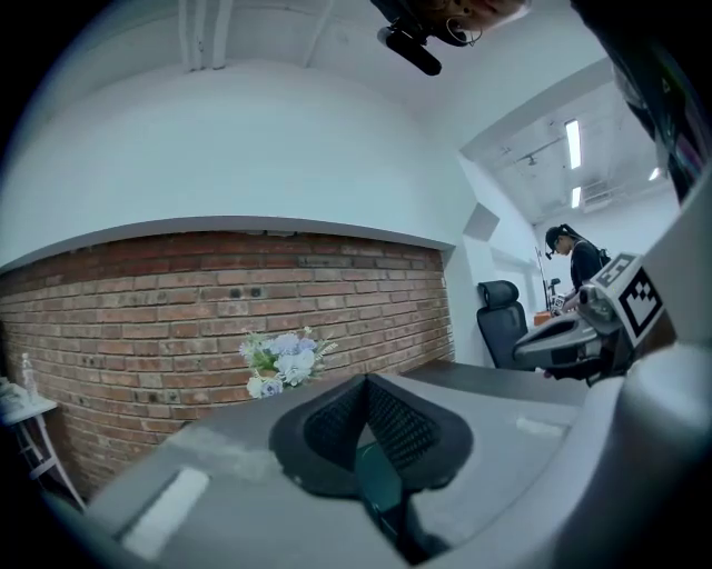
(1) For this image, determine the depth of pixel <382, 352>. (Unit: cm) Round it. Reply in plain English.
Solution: The distance from the camera to pixel <382, 352> is 72 centimetres.
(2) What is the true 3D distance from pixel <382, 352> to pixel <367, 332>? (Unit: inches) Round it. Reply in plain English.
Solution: Pixel <382, 352> and pixel <367, 332> sit about 5 inches from each other.
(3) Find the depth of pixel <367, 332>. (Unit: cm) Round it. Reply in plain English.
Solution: In this image, the depth of pixel <367, 332> is roughly 71 centimetres.
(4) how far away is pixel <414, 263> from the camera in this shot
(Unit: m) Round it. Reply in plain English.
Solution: Relative to the camera, pixel <414, 263> sits at a depth of 0.91 metres.
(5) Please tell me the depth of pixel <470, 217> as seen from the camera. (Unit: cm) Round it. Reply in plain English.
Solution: The depth of pixel <470, 217> is 82 centimetres.
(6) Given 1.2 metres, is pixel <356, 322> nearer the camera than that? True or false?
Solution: true
